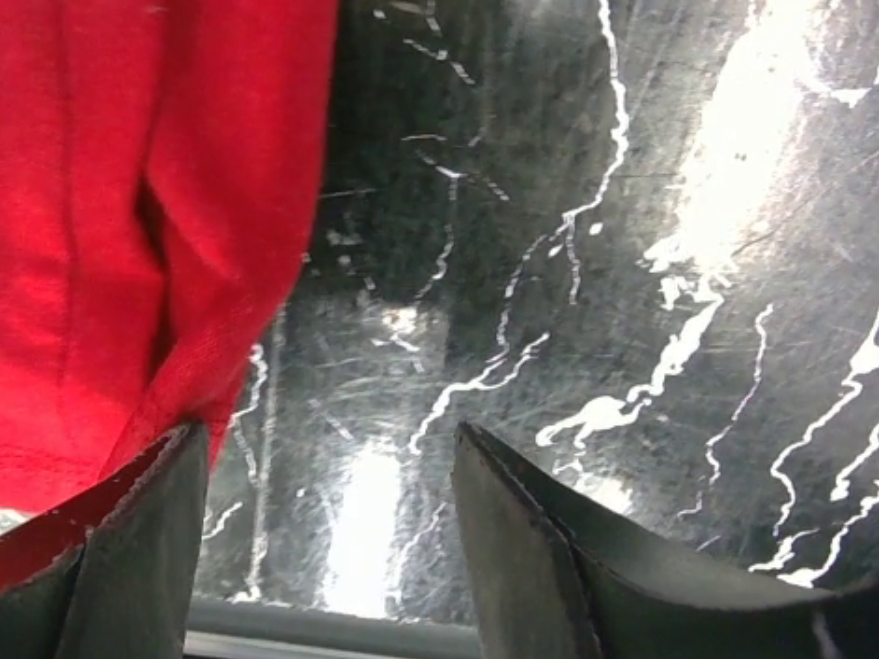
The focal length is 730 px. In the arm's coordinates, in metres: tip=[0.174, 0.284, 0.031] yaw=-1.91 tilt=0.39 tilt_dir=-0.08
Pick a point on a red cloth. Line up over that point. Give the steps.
Red cloth: pixel (27, 114)
Going straight down, the gripper lands at: (338, 384)
Error right in the image ≈ -0.053 m
Error up in the image ≈ 0.064 m
Image right, in the arm's axes = (cos(yaw), sin(yaw)) = (cos(-1.91), sin(-1.91)) = (-0.333, -0.943)
Image up, in the arm's axes = (-sin(yaw), cos(yaw)) = (0.943, -0.333)
Move = error right × image right + error up × image up = -0.053 × (-0.333, -0.943) + 0.064 × (0.943, -0.333) = (0.078, 0.029) m
Goal = tip + move = (0.174, 0.284) + (0.078, 0.029) = (0.252, 0.313) m
Length of the move = √(0.078² + 0.029²) = 0.083 m
Lined up before moving (within 0.02 m)? 0.083 ≥ 0.02, so no
